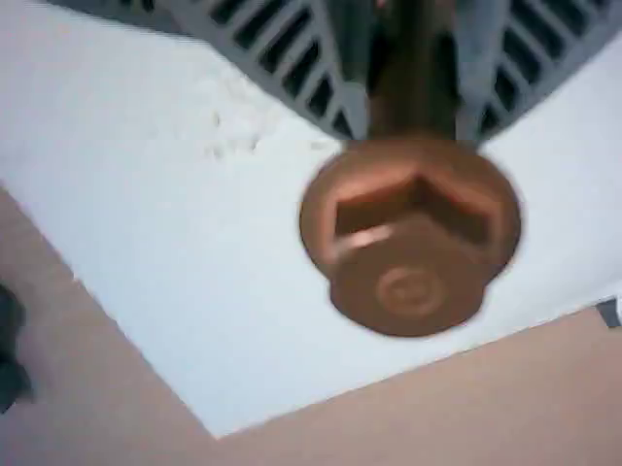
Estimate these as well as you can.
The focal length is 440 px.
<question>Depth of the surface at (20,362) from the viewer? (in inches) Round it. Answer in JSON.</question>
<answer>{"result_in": 10}</answer>
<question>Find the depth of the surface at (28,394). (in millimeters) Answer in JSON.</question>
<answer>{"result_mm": 245}</answer>
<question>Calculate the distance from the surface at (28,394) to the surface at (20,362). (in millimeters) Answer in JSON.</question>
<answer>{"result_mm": 19}</answer>
